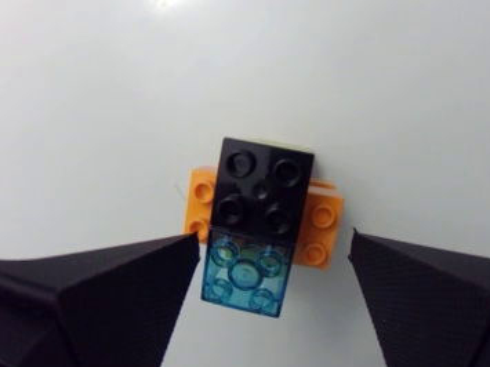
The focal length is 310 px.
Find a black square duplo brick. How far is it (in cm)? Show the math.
Location: (264, 173)
Opposite edges: (252, 237), (269, 144)
Apparent size = √((269 − 252)² + (237 − 144)²) = 95 px
Physical size ≈ 3.2 cm
Distance from the camera = focal length × physical size / apparent size = 310 × 3.2 / 95 = 10.4 cm
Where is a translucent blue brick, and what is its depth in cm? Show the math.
Location: (246, 262)
Opposite edges: (204, 264), (286, 283)
Apparent size = √((286 − 204)² + (283 − 264)²) = 84 px
Physical size ≈ 3.1 cm
Distance from the camera = focal length × physical size / apparent size = 310 × 3.1 / 84 = 11.4 cm
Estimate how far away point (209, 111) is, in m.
0.20
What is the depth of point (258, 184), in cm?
10.7
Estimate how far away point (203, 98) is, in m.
0.20
